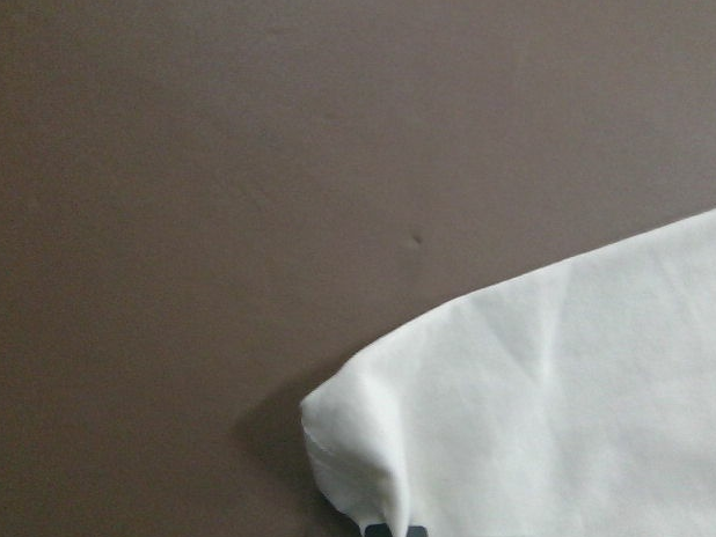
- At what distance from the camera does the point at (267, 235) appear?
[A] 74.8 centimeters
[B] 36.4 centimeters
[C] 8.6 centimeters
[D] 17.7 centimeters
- [D] 17.7 centimeters
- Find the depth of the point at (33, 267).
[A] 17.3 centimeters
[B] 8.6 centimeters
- [A] 17.3 centimeters
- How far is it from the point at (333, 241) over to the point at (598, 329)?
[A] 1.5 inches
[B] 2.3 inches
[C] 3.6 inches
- [C] 3.6 inches
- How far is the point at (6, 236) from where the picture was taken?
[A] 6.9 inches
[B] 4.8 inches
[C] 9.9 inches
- [A] 6.9 inches
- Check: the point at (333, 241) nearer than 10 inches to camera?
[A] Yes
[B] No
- [A] Yes
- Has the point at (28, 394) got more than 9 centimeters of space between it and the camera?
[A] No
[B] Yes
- [B] Yes
